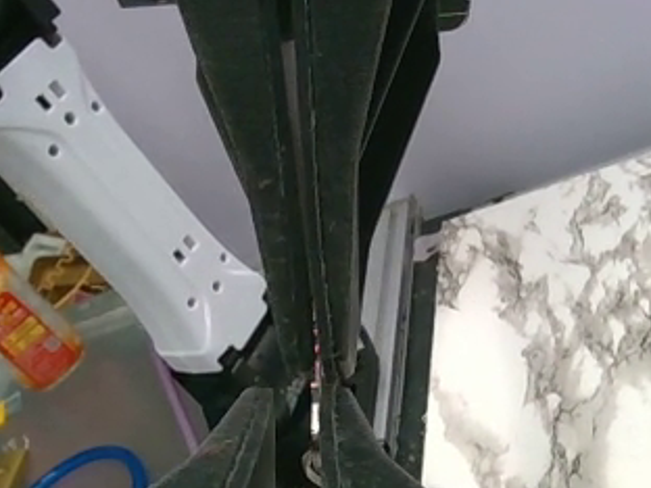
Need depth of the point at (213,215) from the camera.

82.7 cm

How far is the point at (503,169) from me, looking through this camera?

74.5 cm

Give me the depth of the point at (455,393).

56.3 cm

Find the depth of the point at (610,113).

69.0 cm

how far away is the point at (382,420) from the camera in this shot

58.0 cm

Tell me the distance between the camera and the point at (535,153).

72.8 cm

